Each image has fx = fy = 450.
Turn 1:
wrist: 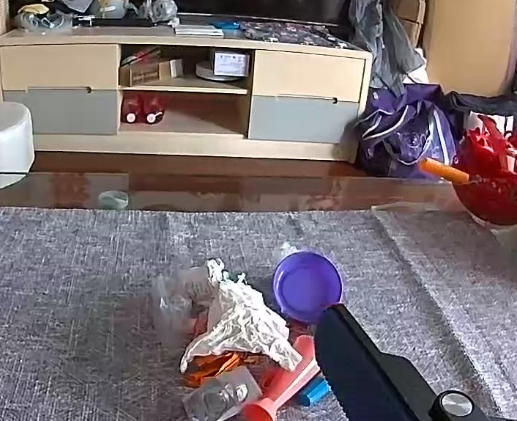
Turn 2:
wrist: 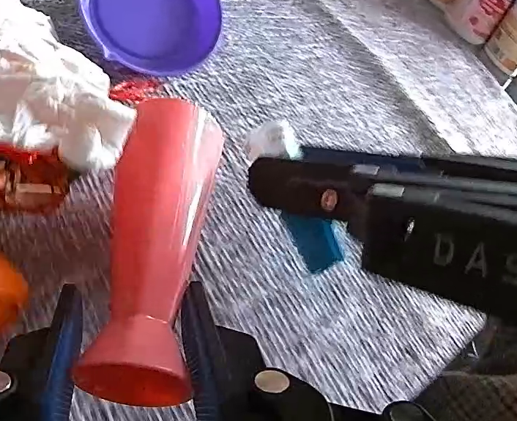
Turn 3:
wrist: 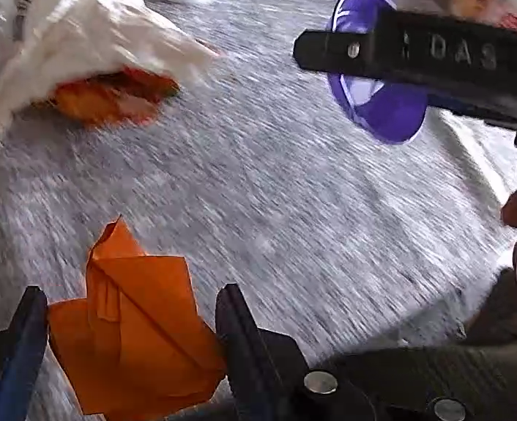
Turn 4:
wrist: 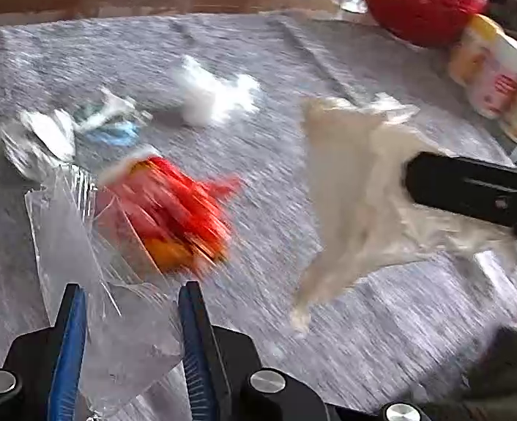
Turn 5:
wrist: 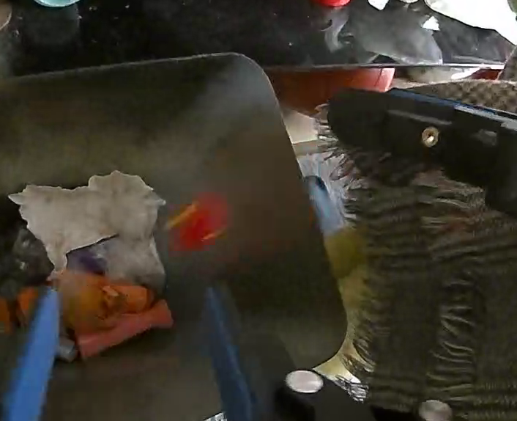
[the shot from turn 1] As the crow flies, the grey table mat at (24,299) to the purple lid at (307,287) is 0.298 m.
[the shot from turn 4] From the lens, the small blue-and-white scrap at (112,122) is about 0.290 m away.
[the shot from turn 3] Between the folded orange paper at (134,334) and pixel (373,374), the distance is 0.125 m.
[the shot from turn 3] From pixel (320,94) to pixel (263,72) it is 0.040 m.
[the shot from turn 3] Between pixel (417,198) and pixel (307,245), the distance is 0.096 m.
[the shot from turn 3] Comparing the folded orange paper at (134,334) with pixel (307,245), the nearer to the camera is the folded orange paper at (134,334).
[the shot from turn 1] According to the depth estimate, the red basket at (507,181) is 0.642 m from the camera.
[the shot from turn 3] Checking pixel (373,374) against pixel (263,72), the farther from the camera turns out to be pixel (263,72).
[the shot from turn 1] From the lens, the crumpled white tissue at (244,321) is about 0.369 m away.
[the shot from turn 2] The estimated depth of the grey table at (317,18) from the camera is 0.310 m.
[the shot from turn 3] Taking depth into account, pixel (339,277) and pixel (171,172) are 0.090 m apart.
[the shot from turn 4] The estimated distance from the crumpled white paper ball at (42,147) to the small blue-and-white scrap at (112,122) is 0.062 m.
